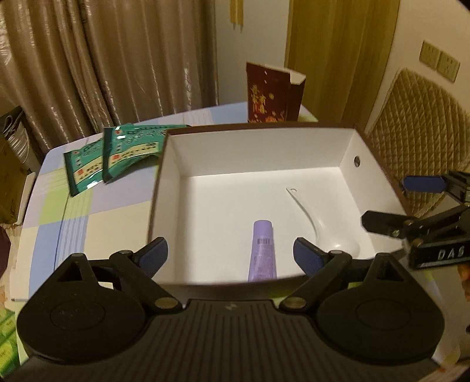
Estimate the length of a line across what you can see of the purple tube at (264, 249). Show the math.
Actual span ≈ 3.4 cm
Opposite edges: (251, 251), (274, 249)
Span in the image = √((274 - 251)² + (251 - 249)²) = 23 px
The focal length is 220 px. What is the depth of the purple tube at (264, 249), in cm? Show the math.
Depth = focal length × actual span / span in the image = 220 × 3.4 / 23 = 32.5 cm
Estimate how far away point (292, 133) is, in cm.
35.3
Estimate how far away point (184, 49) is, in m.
1.083
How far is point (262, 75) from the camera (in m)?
0.395
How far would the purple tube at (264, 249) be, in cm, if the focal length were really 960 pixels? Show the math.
Depth = focal length × actual span / span in the image = 960 × 3.4 / 23 = 141.9 cm
